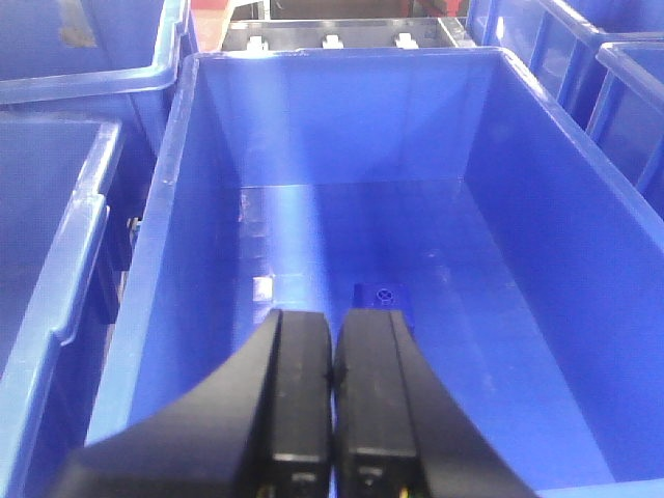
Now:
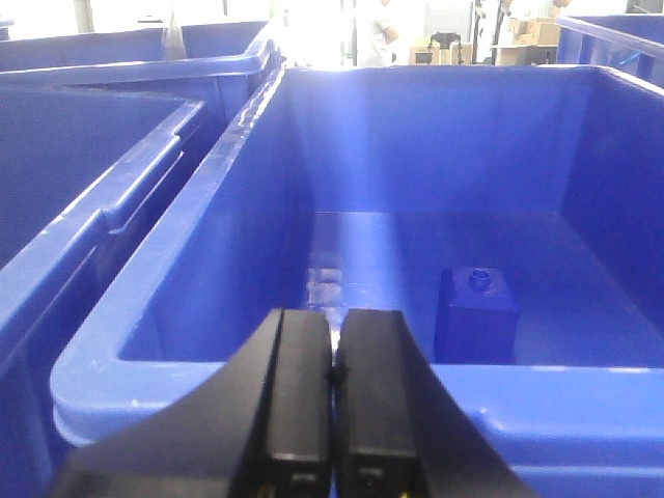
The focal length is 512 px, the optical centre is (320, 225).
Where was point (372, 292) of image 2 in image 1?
[301, 282]
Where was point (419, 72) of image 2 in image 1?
[333, 56]
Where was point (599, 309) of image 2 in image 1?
[486, 286]
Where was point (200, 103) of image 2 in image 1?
[116, 127]
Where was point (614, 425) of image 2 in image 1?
out of view
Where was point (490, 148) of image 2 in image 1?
[402, 125]
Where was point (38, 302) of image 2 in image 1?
[23, 457]
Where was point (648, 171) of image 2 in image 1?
[532, 170]
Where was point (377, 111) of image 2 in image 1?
[294, 96]
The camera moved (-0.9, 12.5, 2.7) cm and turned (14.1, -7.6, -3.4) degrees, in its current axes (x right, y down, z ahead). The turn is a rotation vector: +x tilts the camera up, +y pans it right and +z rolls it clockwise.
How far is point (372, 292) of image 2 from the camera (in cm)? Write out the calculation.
In image 1: (301, 282)
Lens distortion: small
With the camera's turn undone = (301, 282) rotated by (-14.1, 7.6, 3.4) degrees = (363, 417)
Disparity in y = 417 − 292 = 125 px
Pixels from centre = 417 − 225 = 192 px
Depth = (focal length × move down − pixels from centre × move ahead) ÷ disparity = (512 × 12.5 − 192 × 2.7) ÷ 125 = (6400 − 518.4) ÷ 125 = 5881.6 ÷ 125 = 47.1 cm
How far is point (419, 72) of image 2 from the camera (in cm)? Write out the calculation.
In image 1: (333, 56)
Lens distortion: small
With the camera's turn undone = (333, 56) rotated by (-14.1, 7.6, 3.4) degrees = (406, 190)
Disparity in y = 190 − 72 = 118 px
Pixels from centre = 190 − 225 = -35 px
Depth = (focal length × move down − pixels from centre × move ahead) ÷ disparity = (512 × 12.5 − (-35) × 2.7) ÷ 118 = (6400 − (-94.5)) ÷ 118 = 6494.5 ÷ 118 = 55.0 cm
